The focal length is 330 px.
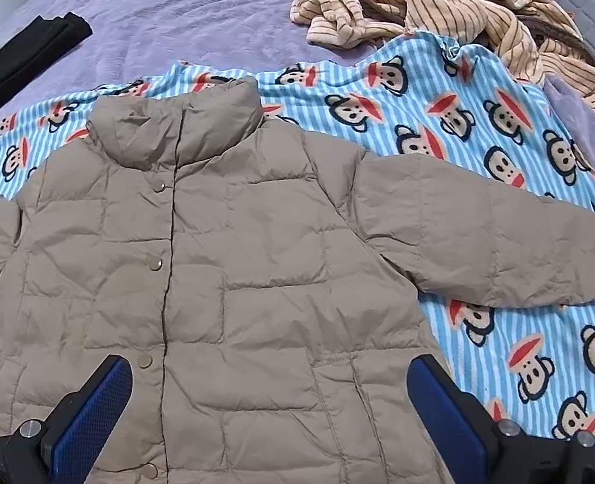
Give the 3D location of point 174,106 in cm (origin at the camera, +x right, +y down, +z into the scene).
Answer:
(-15.7, -18.0, 37.9)

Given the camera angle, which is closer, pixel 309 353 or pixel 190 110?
pixel 309 353

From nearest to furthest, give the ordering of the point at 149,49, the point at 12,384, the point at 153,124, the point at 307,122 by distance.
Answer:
1. the point at 12,384
2. the point at 153,124
3. the point at 307,122
4. the point at 149,49

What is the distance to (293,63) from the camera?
0.507 m

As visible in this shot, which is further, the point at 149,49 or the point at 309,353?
the point at 149,49

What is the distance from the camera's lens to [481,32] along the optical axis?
0.443 meters

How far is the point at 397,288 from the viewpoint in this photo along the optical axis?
0.310 metres

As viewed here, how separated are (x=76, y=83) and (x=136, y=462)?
2.138 feet

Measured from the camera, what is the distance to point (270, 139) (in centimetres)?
38.5

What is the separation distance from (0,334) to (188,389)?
0.260 metres

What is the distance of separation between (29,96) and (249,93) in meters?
0.536

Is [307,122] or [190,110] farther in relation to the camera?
[307,122]

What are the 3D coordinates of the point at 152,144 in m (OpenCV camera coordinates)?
(-0.177, -0.124, 0.362)

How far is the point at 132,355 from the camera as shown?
0.868ft

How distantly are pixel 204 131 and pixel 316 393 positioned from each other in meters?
0.316

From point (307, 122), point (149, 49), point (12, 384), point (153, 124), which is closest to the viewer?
point (12, 384)

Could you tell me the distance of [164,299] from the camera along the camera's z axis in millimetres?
296

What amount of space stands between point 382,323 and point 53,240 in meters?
0.383

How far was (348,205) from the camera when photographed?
1.163 ft

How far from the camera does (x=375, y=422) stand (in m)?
0.255

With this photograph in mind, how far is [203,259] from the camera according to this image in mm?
327

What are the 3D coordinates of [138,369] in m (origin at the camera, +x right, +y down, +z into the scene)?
(-0.145, 0.116, 0.256)

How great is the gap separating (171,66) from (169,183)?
0.297m
